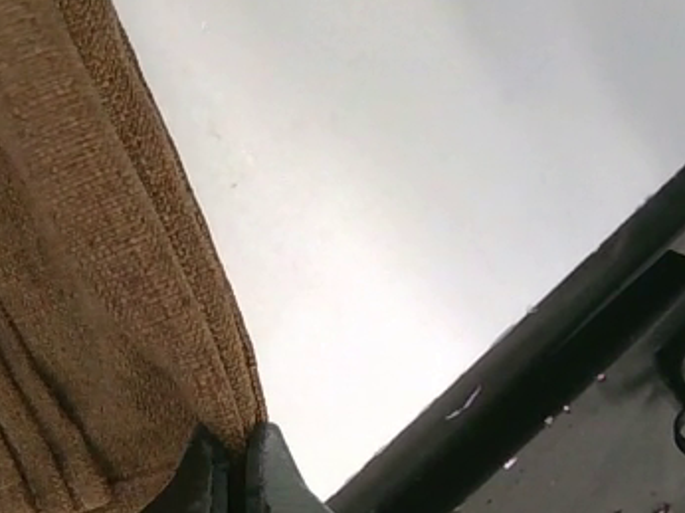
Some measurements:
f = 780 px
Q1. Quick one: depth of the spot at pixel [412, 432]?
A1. 263 mm

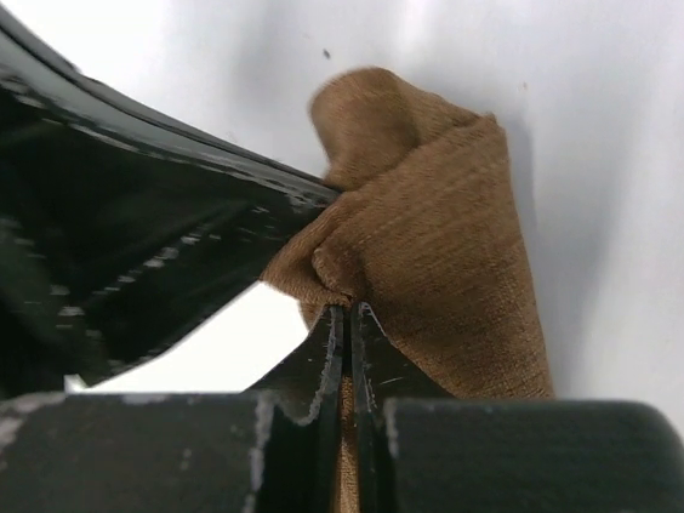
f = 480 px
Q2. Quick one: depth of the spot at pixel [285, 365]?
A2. 97 mm

